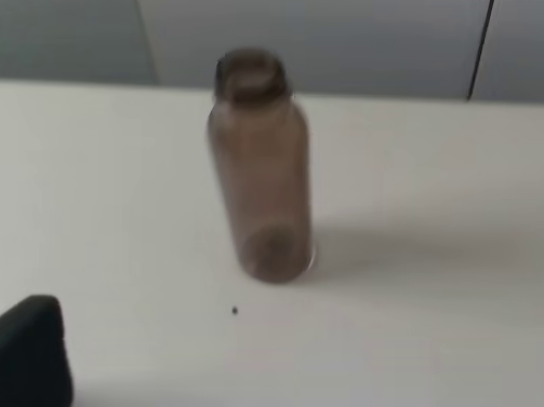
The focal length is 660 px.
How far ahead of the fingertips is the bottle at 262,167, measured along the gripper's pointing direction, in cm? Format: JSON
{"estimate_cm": 27}
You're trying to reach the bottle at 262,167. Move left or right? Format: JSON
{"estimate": "left"}
